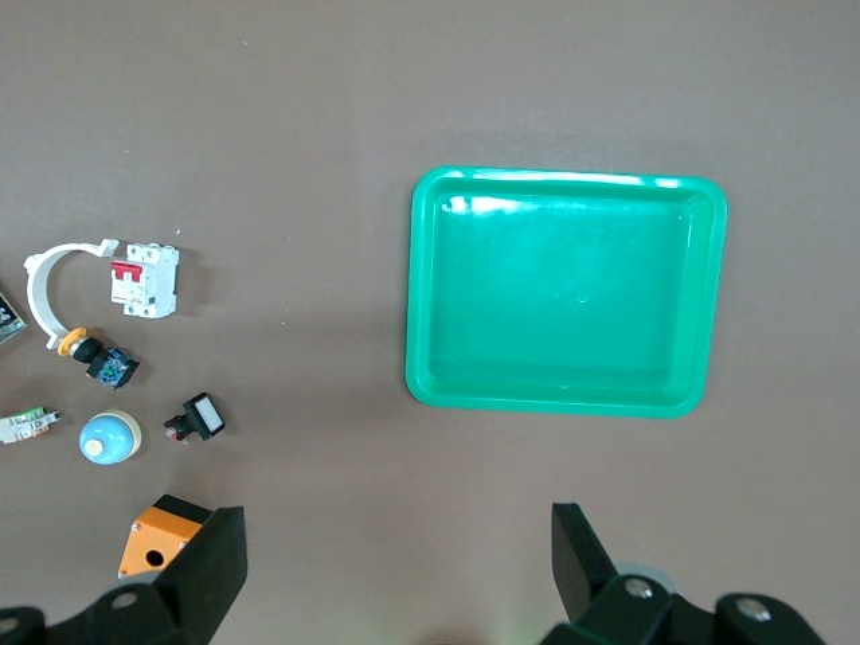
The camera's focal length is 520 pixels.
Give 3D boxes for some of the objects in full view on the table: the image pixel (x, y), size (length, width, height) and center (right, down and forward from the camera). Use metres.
1. white terminal connector: [145, 282]; [0.080, 0.043, 0.068]; [-0.309, -0.047, 0.573] m
2. green plastic tray: [530, 290]; [0.331, 0.261, 0.025]; [0.144, -0.031, 0.575] m

